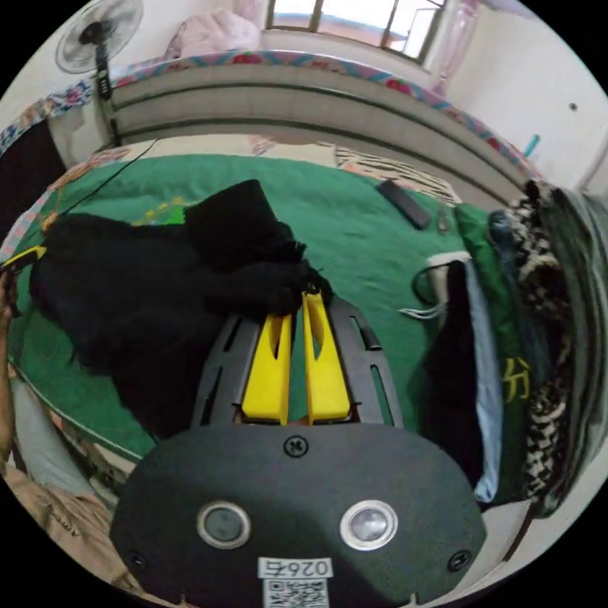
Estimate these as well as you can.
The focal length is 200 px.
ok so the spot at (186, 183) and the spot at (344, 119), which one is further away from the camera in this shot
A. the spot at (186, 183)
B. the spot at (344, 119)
B. the spot at (344, 119)

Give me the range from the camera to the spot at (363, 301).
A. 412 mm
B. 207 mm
A. 412 mm

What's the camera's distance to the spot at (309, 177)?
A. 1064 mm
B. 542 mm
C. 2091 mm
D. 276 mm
B. 542 mm

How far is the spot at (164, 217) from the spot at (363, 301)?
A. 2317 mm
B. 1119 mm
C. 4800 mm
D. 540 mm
D. 540 mm

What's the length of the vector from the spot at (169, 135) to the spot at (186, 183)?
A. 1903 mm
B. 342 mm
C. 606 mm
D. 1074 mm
D. 1074 mm

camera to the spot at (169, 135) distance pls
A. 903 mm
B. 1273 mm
A. 903 mm

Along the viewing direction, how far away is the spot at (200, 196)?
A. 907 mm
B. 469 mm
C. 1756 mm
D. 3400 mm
B. 469 mm

